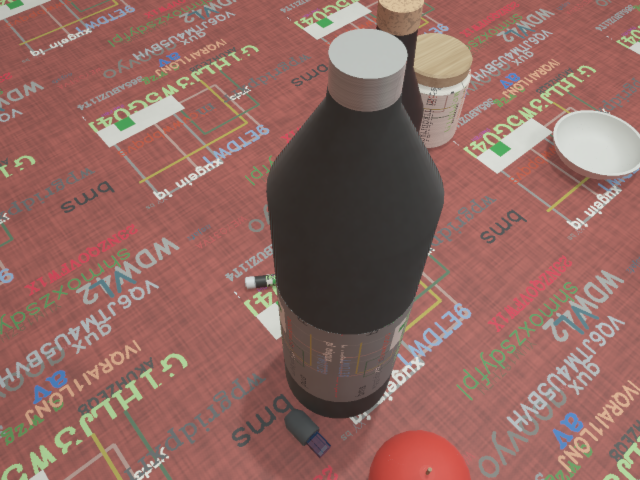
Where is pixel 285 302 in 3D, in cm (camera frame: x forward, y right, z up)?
(32.8, -2.0, -3.6)

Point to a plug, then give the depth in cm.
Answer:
[306,431], 42.6 cm

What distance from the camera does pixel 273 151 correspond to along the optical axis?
1.995 ft

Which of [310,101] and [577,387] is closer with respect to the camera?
[577,387]

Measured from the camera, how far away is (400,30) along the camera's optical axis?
1.231ft

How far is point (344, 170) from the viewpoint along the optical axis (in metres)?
0.235

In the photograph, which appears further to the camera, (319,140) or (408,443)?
(408,443)

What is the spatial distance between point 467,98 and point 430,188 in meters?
0.441

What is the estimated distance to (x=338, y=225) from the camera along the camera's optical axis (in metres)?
0.247

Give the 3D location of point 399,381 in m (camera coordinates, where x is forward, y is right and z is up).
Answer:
(0.464, 0.065, -0.116)

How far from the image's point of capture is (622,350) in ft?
1.579

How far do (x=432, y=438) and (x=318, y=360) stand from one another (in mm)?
100

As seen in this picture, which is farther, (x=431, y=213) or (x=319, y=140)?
(x=431, y=213)

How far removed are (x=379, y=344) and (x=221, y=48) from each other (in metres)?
0.502

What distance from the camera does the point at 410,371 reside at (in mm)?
469

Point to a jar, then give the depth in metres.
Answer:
(441,84), 0.538 metres

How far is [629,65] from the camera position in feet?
2.285

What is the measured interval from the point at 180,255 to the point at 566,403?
359mm

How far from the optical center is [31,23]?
2.400 ft
